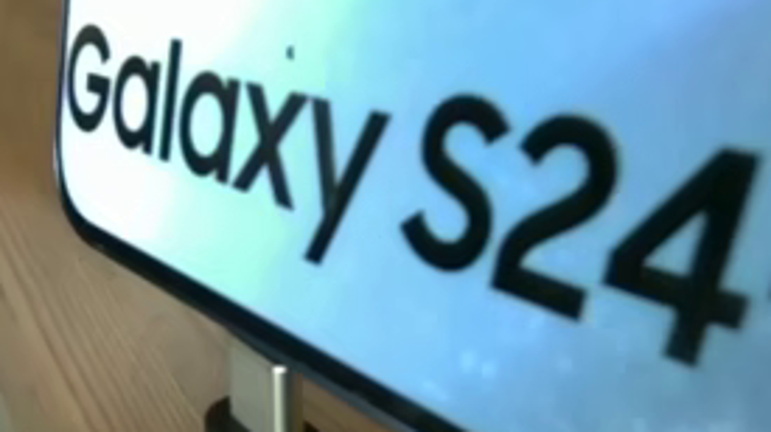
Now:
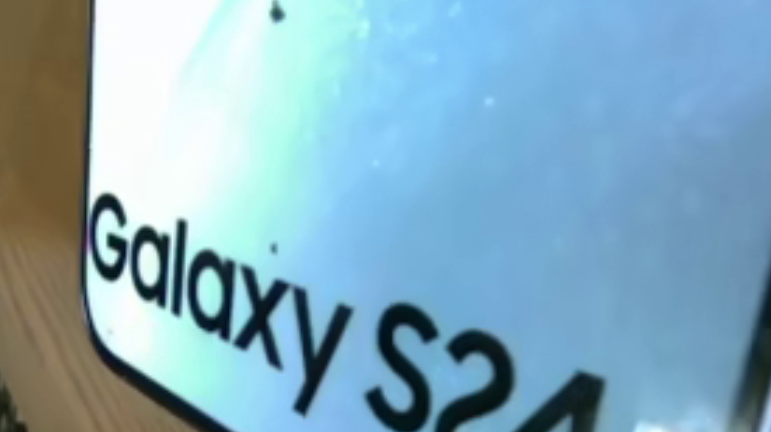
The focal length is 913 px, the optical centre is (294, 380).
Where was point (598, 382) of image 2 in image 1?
moved
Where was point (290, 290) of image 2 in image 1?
moved
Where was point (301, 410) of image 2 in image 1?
moved
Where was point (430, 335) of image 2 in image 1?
moved
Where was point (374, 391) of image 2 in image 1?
moved
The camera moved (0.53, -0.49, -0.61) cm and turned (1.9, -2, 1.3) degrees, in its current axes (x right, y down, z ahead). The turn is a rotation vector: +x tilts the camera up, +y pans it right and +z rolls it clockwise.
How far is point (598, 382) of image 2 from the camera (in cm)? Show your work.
In image 1: it moved, so can't triangulate
Depth by eye: about 5.1 cm
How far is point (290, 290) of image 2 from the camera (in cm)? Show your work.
In image 1: it moved, so can't triangulate
Depth by eye: about 7.2 cm
